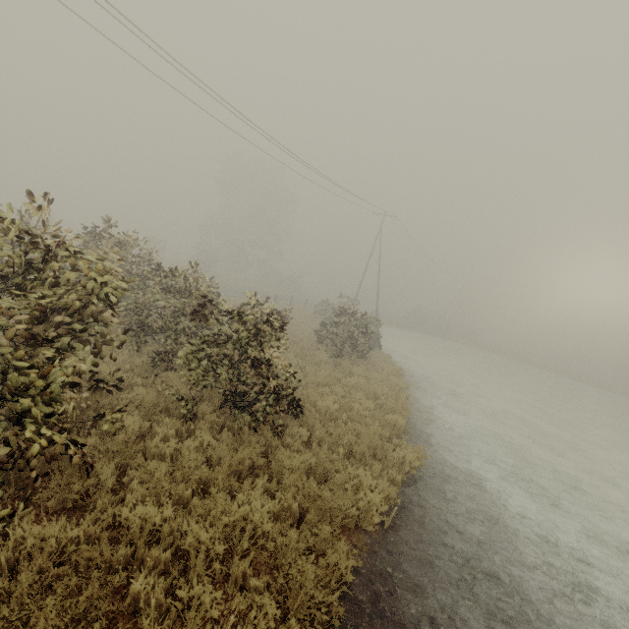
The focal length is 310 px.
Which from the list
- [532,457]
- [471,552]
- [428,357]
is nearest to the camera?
[471,552]

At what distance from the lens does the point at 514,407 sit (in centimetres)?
1873

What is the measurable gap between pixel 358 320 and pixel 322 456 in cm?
1047

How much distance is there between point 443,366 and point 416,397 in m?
13.1

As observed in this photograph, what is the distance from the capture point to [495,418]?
1512cm

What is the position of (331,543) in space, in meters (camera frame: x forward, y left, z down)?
(5.04, -0.28, 3.66)

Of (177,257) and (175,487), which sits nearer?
(175,487)

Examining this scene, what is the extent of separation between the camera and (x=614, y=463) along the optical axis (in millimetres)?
13891

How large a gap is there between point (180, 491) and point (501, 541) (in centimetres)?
632

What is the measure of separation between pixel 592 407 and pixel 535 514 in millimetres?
26987

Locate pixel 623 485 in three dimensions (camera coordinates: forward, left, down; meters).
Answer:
(11.63, -11.43, 6.31)

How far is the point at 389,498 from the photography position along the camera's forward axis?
20.6 ft

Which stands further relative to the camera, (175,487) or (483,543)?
(483,543)

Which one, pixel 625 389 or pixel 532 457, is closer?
pixel 532 457

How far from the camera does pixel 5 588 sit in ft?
10.0

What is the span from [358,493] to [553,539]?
5.06 m

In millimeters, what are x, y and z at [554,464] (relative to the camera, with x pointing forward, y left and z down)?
(11531, -8811, 5495)

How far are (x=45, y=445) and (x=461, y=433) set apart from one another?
12.0m

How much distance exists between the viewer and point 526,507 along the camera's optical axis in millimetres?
7930

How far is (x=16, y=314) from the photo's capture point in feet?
12.0

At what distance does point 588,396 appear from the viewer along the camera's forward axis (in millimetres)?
32594

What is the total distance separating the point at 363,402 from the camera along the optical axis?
34.4 feet

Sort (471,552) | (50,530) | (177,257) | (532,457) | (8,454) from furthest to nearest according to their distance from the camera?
(177,257) > (532,457) > (471,552) > (8,454) > (50,530)
